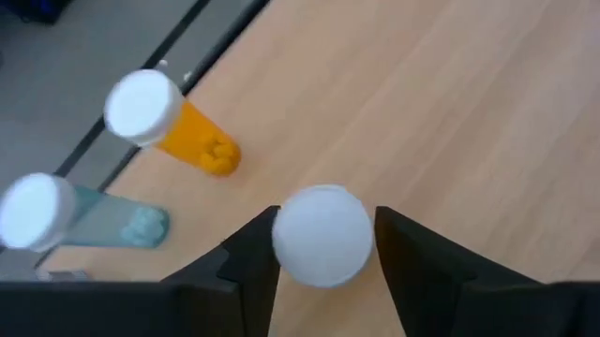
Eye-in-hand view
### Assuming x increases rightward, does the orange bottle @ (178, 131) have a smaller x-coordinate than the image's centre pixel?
yes

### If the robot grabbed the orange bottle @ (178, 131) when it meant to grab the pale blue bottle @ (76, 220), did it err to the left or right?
right

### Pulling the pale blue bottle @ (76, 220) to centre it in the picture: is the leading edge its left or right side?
right

